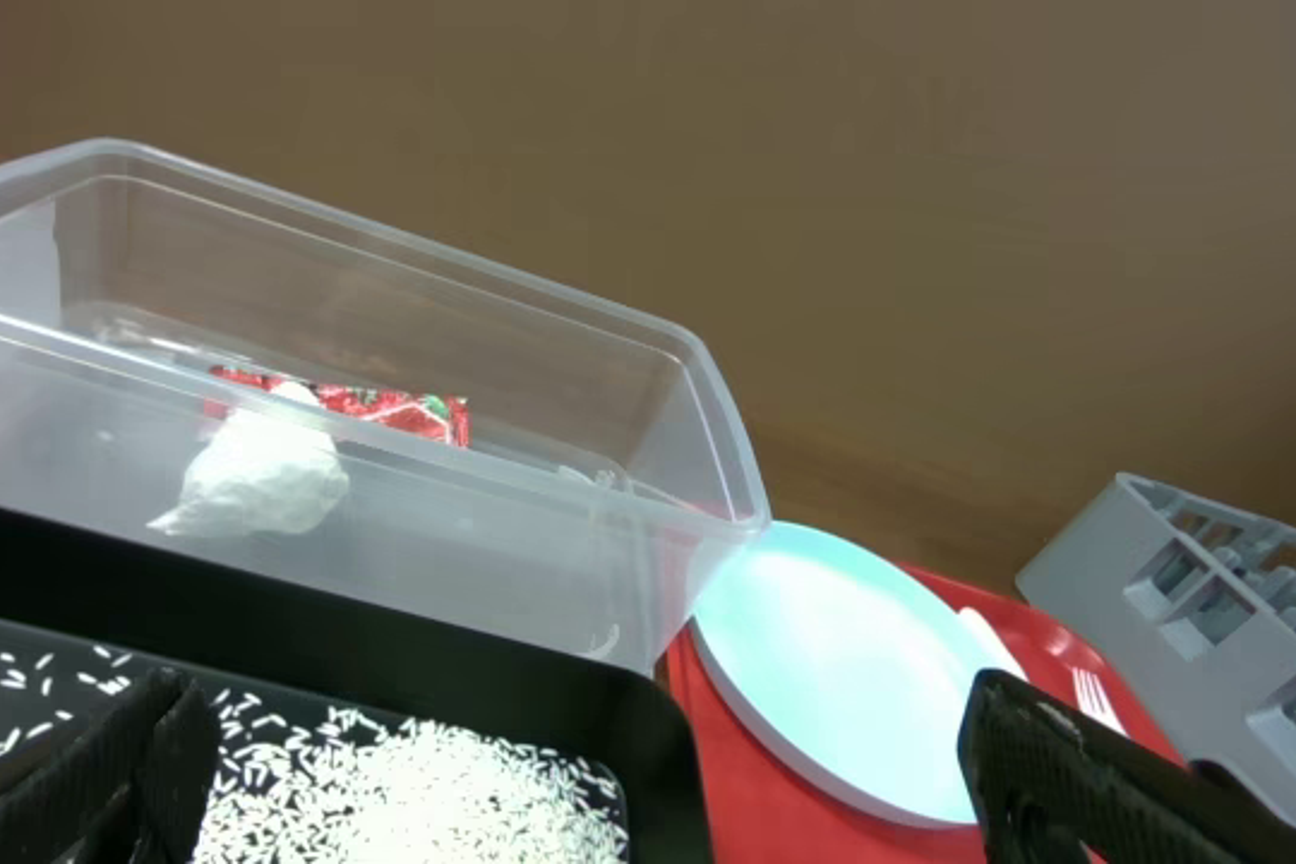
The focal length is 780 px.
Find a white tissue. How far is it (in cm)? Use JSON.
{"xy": [265, 481], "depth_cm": 25.7}
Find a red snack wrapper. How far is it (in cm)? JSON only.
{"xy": [430, 416], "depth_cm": 41.9}
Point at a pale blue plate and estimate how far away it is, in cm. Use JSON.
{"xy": [841, 656], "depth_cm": 39.5}
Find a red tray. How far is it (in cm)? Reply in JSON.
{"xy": [776, 824], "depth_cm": 30.0}
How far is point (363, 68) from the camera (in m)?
0.519
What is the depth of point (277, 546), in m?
0.270
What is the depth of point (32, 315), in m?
0.332
